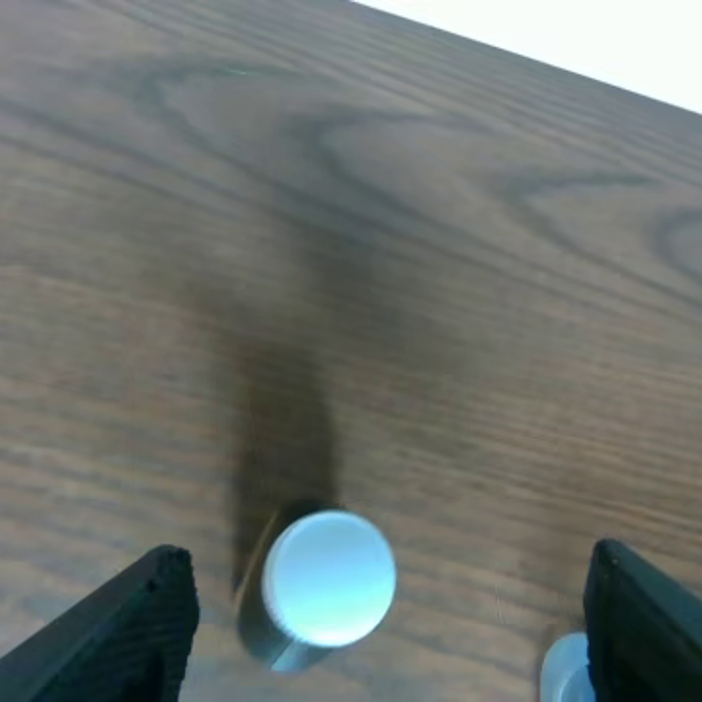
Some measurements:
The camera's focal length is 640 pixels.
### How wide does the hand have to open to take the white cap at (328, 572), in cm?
3.0 cm

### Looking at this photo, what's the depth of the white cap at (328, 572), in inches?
5.7 in

